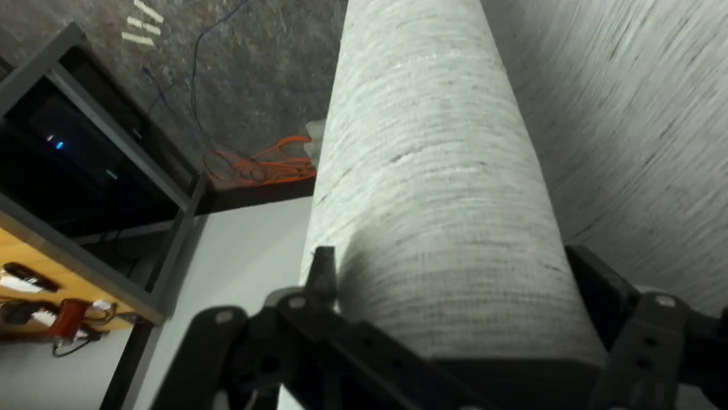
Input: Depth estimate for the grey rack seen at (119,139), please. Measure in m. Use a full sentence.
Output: The distance from the camera to the grey rack seen at (119,139) is 1.70 m.
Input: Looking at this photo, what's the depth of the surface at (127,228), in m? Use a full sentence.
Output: The distance between the camera and the surface at (127,228) comes out to 2.09 m.
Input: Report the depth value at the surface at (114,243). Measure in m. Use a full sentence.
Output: The surface at (114,243) has a depth from the camera of 2.04 m.
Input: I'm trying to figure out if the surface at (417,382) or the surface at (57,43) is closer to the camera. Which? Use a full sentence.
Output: Checking the surface at (417,382) against the surface at (57,43), the one with less depth is the surface at (417,382).
